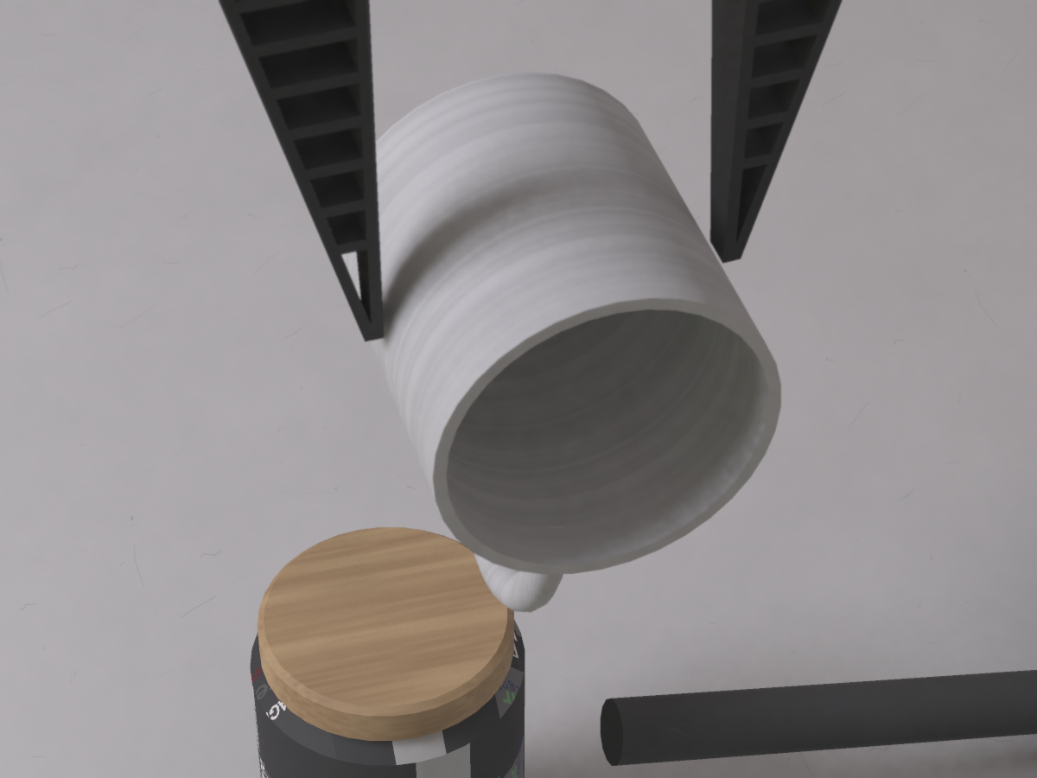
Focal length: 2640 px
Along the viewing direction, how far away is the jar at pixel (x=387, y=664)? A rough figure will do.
776 millimeters
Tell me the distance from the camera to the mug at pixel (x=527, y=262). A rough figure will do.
556 millimeters
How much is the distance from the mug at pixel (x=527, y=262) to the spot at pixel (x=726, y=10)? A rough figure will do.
68 millimeters
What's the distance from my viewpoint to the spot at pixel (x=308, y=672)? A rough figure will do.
774 millimeters
